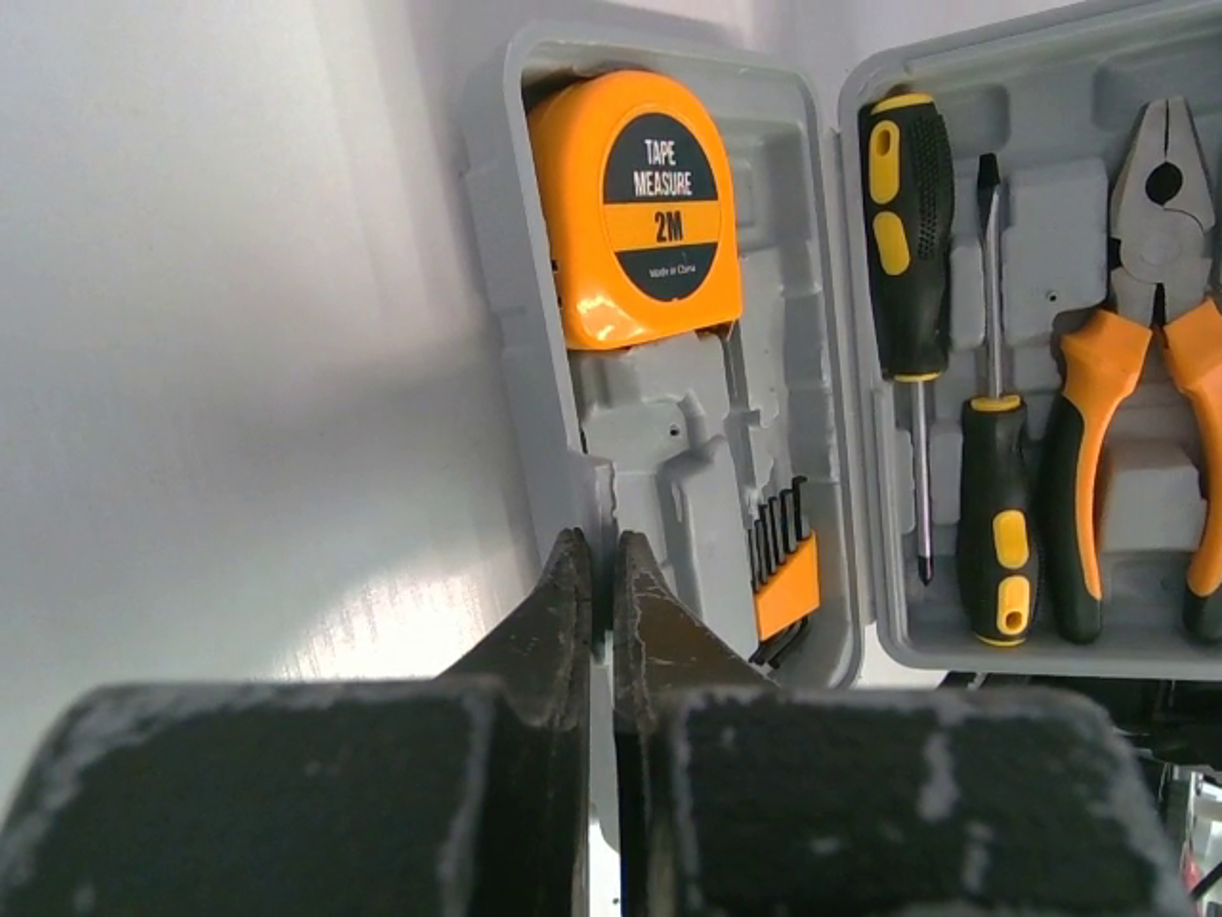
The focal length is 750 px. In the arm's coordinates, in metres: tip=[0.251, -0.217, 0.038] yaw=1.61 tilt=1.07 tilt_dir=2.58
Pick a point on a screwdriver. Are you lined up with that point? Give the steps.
Screwdriver: pixel (909, 172)
Going straight down, the gripper lands at: (497, 533)
Error right in the picture ≈ 0.123 m
Error up in the picture ≈ 0.099 m
Picture right, in the arm's axes = (cos(yaw), sin(yaw)) = (cos(1.61), sin(1.61)) = (-0.039, 0.999)
Picture up, in the arm's axes = (-sin(yaw), cos(yaw)) = (-0.999, -0.039)
Move = error right × picture right + error up × picture up = 0.123 × (-0.039, 0.999) + 0.099 × (-0.999, -0.039) = (-0.104, 0.119) m
Goal = tip + move = (0.251, -0.217) + (-0.104, 0.119) = (0.147, -0.098) m
Length of the move = √((-0.104)² + 0.119²) = 0.158 m
Lined up (within 0.02 m)? 0.158 ≥ 0.02, so no
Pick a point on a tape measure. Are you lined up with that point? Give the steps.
Tape measure: pixel (631, 153)
Going straight down, the gripper lands at: (497, 533)
Error right in the picture ≈ 0.012 m
Error up in the picture ≈ 0.082 m
Picture right, in the arm's axes = (cos(yaw), sin(yaw)) = (cos(1.61), sin(1.61)) = (-0.039, 0.999)
Picture up, in the arm's axes = (-sin(yaw), cos(yaw)) = (-0.999, -0.039)
Move = error right × picture right + error up × picture up = 0.012 × (-0.039, 0.999) + 0.082 × (-0.999, -0.039) = (-0.082, 0.009) m
Goal = tip + move = (0.251, -0.217) + (-0.082, 0.009) = (0.169, -0.208) m
Length of the move = √((-0.082)² + 0.009²) = 0.082 m
Lined up (within 0.02 m)? 0.082 ≥ 0.02, so no
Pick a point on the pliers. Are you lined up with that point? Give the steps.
Pliers: pixel (1159, 195)
Going straight down, the gripper lands at: (497, 533)
Error right in the picture ≈ 0.160 m
Error up in the picture ≈ 0.089 m
Picture right, in the arm's axes = (cos(yaw), sin(yaw)) = (cos(1.61), sin(1.61)) = (-0.039, 0.999)
Picture up, in the arm's axes = (-sin(yaw), cos(yaw)) = (-0.999, -0.039)
Move = error right × picture right + error up × picture up = 0.160 × (-0.039, 0.999) + 0.089 × (-0.999, -0.039) = (-0.095, 0.156) m
Goal = tip + move = (0.251, -0.217) + (-0.095, 0.156) = (0.156, -0.061) m
Length of the move = √((-0.095)² + 0.156²) = 0.183 m
Lined up (within 0.02 m)? 0.183 ≥ 0.02, so no
